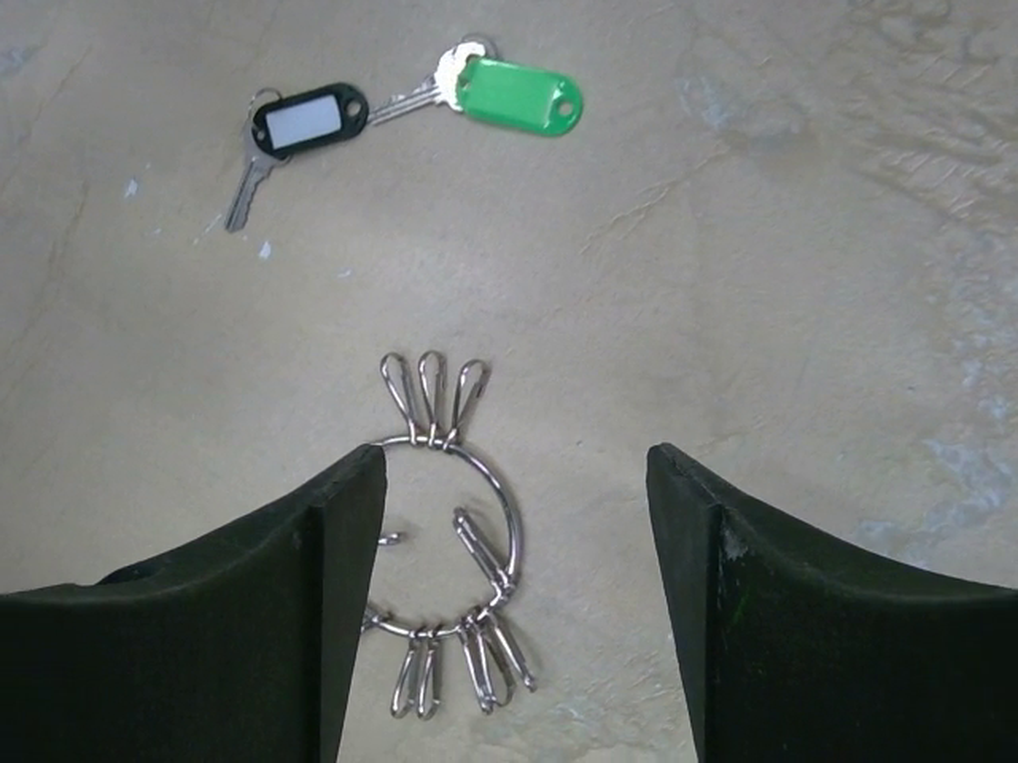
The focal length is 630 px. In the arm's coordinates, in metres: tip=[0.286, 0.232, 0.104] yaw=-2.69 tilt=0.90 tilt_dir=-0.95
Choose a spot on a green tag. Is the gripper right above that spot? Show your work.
Green tag: at (503, 94)
Where the gripper would land: (566, 429)
Error right in the image ≈ -0.022 m
Error up in the image ≈ 0.126 m
Image right, in the arm's axes = (cos(yaw), sin(yaw)) = (cos(-2.69), sin(-2.69)) = (-0.900, -0.436)
Image up, in the arm's axes = (-sin(yaw), cos(yaw)) = (0.436, -0.900)
Move = error right × image right + error up × image up = -0.022 × (-0.900, -0.436) + 0.126 × (0.436, -0.900) = (0.075, -0.104) m
Target = tip + move = (0.286, 0.232) + (0.075, -0.104) = (0.361, 0.128) m
Distance to move = √(0.075² + (-0.104)²) = 0.128 m
Lined up (within 0.02 m)? 0.128 ≥ 0.02, so no
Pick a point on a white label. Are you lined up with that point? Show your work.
White label: at (309, 120)
Where the gripper would land: (566, 429)
Error right in the image ≈ -0.102 m
Error up in the image ≈ 0.124 m
Image right, in the arm's axes = (cos(yaw), sin(yaw)) = (cos(-2.69), sin(-2.69)) = (-0.900, -0.436)
Image up, in the arm's axes = (-sin(yaw), cos(yaw)) = (0.436, -0.900)
Move = error right × image right + error up × image up = -0.102 × (-0.900, -0.436) + 0.124 × (0.436, -0.900) = (0.146, -0.067) m
Target = tip + move = (0.286, 0.232) + (0.146, -0.067) = (0.432, 0.165) m
Distance to move = √(0.146² + (-0.067)²) = 0.161 m
Lined up (within 0.02 m)? 0.161 ≥ 0.02, so no
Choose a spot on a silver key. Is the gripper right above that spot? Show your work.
Silver key: at (260, 162)
Where the gripper would land: (566, 429)
Error right in the image ≈ -0.126 m
Error up in the image ≈ 0.109 m
Image right, in the arm's axes = (cos(yaw), sin(yaw)) = (cos(-2.69), sin(-2.69)) = (-0.900, -0.436)
Image up, in the arm's axes = (-sin(yaw), cos(yaw)) = (0.436, -0.900)
Move = error right × image right + error up × image up = -0.126 × (-0.900, -0.436) + 0.109 × (0.436, -0.900) = (0.161, -0.043) m
Target = tip + move = (0.286, 0.232) + (0.161, -0.043) = (0.447, 0.189) m
Distance to move = √(0.161² + (-0.043)²) = 0.167 m
Lined up (within 0.02 m)? 0.167 ≥ 0.02, so no
